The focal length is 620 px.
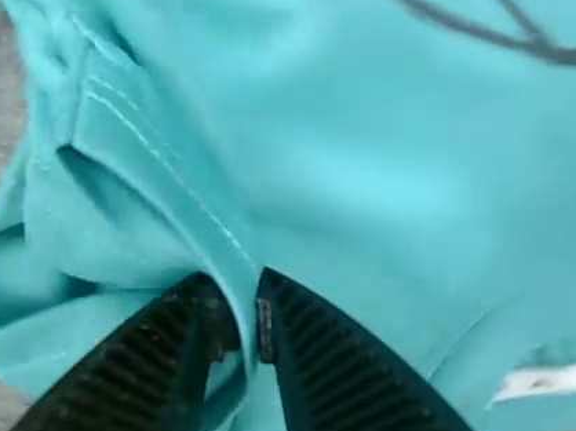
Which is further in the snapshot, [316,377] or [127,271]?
[127,271]

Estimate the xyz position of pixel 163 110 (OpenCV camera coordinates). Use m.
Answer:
(-0.028, -0.024, 0.142)

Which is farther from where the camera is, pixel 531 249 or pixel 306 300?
pixel 531 249

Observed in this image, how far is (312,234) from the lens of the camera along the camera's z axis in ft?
0.53

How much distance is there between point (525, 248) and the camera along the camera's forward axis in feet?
0.54

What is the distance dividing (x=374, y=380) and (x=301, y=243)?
0.07 meters

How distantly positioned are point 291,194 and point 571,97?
0.07m

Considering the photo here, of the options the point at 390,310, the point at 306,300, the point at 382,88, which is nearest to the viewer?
the point at 306,300

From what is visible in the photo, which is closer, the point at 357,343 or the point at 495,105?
the point at 357,343

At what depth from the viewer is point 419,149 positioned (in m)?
0.15

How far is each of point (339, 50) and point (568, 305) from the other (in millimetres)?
92

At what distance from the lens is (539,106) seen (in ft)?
0.48

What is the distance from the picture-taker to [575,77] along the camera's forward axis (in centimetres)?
14.3

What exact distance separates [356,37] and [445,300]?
7.5 cm

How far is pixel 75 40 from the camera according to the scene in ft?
0.45

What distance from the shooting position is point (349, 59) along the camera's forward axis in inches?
5.60

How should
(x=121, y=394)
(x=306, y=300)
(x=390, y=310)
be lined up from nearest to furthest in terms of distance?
(x=121, y=394), (x=306, y=300), (x=390, y=310)

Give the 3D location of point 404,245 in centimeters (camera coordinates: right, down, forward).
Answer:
(3.0, 0.8, 16.2)

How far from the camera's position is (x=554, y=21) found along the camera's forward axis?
13.8 cm

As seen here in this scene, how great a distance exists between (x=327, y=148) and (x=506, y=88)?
4.4cm

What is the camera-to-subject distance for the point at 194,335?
11.0 centimetres

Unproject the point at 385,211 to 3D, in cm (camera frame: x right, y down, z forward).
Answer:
(2.4, -0.1, 15.7)
